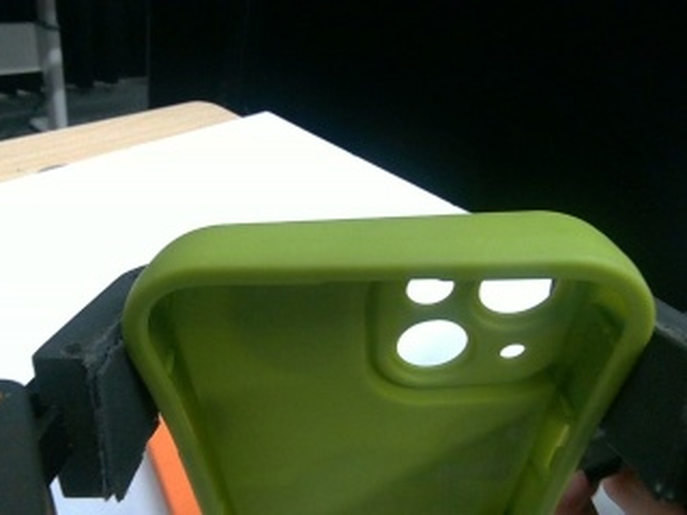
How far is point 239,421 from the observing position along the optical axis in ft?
0.289

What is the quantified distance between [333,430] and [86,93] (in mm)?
2357

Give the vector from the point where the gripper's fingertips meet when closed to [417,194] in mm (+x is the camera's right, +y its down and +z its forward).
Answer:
(70, -72, 365)

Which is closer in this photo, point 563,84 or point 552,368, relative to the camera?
point 552,368

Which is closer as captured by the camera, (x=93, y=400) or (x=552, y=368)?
(x=93, y=400)

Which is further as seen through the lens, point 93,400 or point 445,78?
point 445,78

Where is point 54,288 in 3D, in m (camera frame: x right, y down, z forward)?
(-0.169, 0.018, 0.264)

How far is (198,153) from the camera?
16.92 inches

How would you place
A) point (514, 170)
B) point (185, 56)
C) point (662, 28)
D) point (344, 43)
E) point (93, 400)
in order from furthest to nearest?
point (185, 56) → point (344, 43) → point (514, 170) → point (662, 28) → point (93, 400)

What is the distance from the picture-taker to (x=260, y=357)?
82 millimetres

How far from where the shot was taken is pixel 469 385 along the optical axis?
9.0 centimetres

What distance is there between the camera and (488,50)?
790 millimetres

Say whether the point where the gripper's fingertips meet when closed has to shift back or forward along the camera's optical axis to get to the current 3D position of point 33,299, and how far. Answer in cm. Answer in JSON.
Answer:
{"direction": "forward", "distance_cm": 14.0}

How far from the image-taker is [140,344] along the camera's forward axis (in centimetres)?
7.0

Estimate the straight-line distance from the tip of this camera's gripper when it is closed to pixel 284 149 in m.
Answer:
0.391

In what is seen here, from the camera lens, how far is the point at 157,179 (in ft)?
1.245

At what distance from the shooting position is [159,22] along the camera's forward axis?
135.9cm

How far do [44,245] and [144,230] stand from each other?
0.063 m

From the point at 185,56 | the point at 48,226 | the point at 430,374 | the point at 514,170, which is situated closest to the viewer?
the point at 430,374

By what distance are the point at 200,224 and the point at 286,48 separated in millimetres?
994

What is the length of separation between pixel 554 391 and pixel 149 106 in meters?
1.649

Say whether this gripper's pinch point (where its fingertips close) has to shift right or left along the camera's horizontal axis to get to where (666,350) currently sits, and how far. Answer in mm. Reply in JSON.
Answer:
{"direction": "right", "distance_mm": 42}

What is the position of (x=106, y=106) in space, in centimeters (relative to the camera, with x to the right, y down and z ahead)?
(-102.7, -65.4, 196.5)

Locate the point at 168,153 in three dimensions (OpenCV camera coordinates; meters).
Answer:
(-0.159, -0.094, 0.417)

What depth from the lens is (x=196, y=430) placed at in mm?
82

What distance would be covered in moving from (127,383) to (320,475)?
46 mm

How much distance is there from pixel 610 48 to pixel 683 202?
9.29 inches
